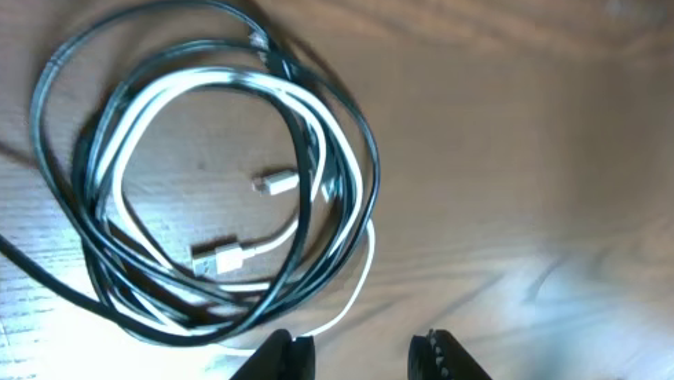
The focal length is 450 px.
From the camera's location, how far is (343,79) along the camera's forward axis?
26.1 centimetres

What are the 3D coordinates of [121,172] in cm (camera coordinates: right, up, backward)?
(-10.1, 0.8, -21.6)

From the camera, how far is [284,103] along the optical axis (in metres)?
0.242

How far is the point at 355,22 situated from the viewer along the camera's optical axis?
0.256 metres

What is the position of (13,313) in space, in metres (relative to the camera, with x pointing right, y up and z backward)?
(-0.150, -0.057, -0.214)

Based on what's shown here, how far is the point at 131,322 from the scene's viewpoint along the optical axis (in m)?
0.232

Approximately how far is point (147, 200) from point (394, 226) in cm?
15.7

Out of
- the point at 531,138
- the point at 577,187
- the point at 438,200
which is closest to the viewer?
the point at 438,200

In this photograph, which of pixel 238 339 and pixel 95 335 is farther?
pixel 238 339

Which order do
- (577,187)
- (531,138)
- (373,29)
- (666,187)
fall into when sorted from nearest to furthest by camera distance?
(373,29) < (531,138) < (577,187) < (666,187)

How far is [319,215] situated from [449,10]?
154 mm

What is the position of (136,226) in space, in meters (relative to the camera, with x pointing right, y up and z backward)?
(-0.100, -0.018, -0.230)

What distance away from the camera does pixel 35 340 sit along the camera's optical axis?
8.71 inches

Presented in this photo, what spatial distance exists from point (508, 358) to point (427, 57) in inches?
11.73

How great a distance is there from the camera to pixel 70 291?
0.729ft

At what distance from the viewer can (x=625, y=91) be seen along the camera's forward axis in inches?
15.54

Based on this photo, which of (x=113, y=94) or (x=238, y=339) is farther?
(x=238, y=339)

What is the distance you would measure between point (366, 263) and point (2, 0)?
0.757 feet

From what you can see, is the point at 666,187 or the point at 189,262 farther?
the point at 666,187

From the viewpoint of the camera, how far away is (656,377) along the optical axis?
607 mm

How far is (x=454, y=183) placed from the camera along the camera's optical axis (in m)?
0.324

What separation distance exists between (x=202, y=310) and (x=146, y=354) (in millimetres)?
37

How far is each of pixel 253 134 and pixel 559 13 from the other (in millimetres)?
252
